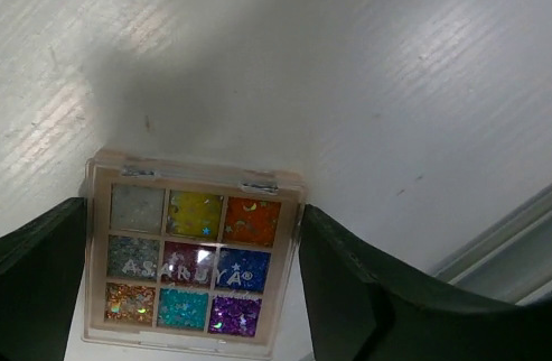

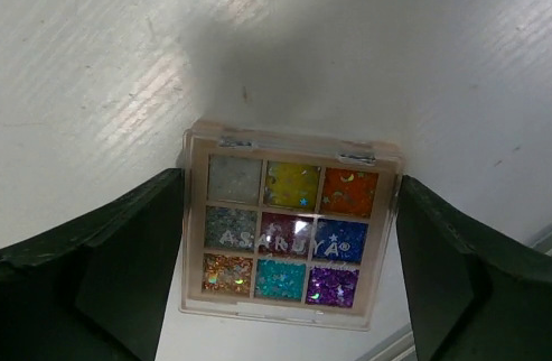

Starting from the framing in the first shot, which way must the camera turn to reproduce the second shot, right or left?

left

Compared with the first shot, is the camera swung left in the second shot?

yes

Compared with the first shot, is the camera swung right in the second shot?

no

